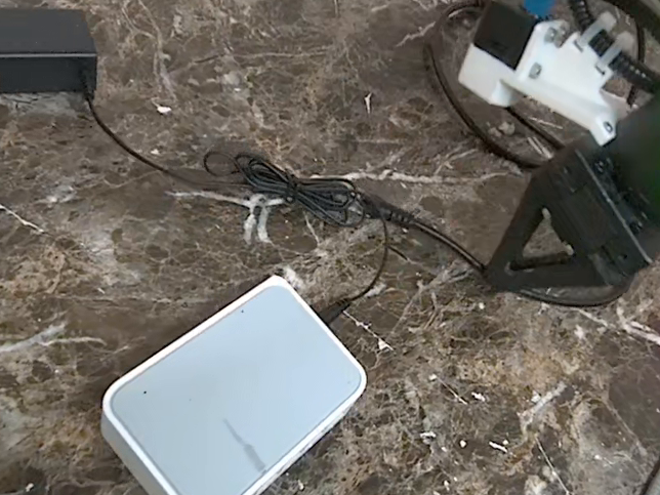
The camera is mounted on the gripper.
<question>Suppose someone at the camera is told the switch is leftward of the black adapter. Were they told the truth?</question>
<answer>No.</answer>
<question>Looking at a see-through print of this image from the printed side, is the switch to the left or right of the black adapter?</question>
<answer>Right.</answer>
